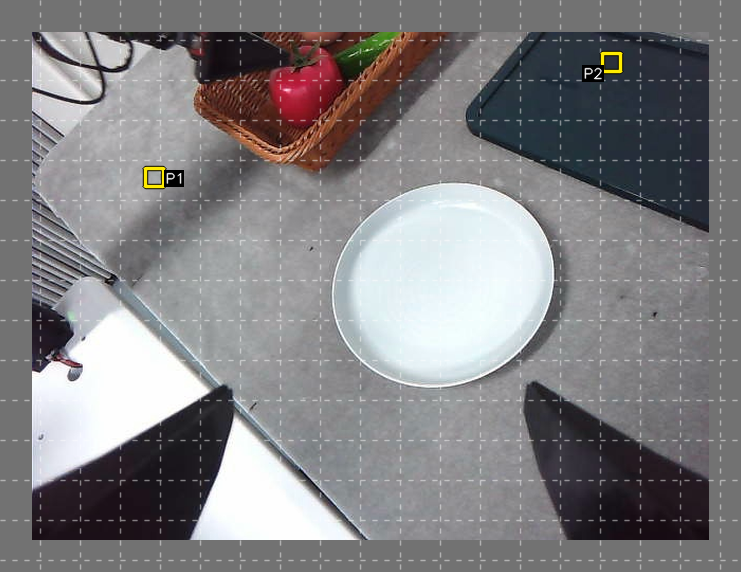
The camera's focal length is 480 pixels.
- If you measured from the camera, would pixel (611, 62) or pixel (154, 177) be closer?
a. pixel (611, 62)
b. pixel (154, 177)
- a
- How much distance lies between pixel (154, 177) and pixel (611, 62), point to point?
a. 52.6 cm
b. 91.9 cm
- a
